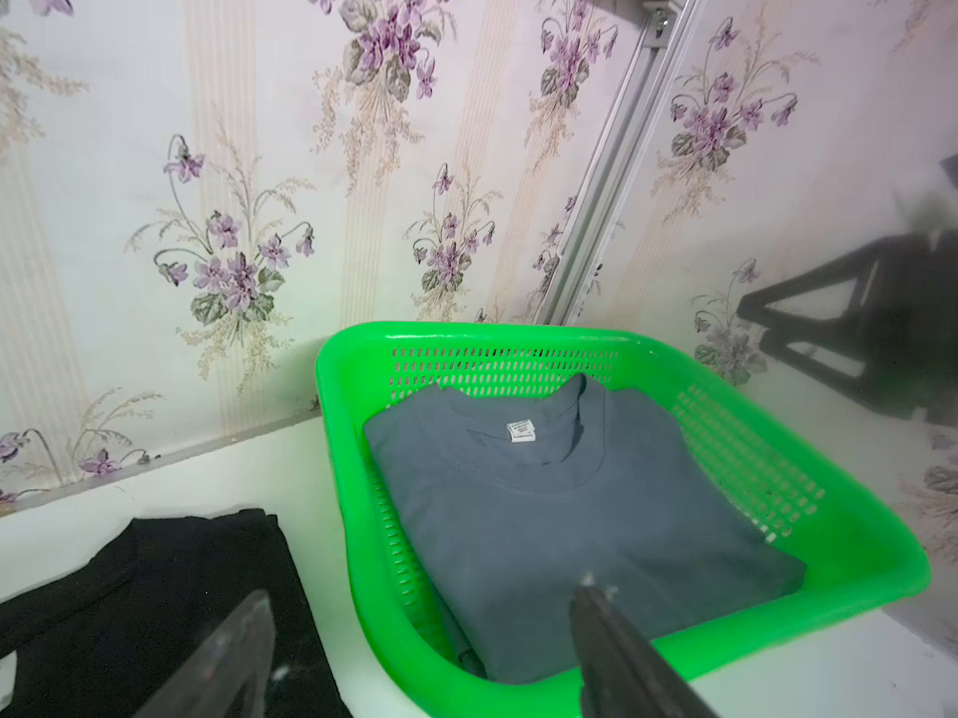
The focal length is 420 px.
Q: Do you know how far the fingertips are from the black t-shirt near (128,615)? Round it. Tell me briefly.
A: It measures 20 centimeters.
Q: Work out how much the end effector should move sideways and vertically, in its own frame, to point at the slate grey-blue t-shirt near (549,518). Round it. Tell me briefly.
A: Move 9 centimeters right and 15 centimeters down.
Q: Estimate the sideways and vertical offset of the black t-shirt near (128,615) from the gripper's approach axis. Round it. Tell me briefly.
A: The gripper should go 15 centimeters left and 11 centimeters down.
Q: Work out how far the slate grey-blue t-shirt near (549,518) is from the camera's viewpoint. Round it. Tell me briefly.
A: Somewhere near 32 centimeters.
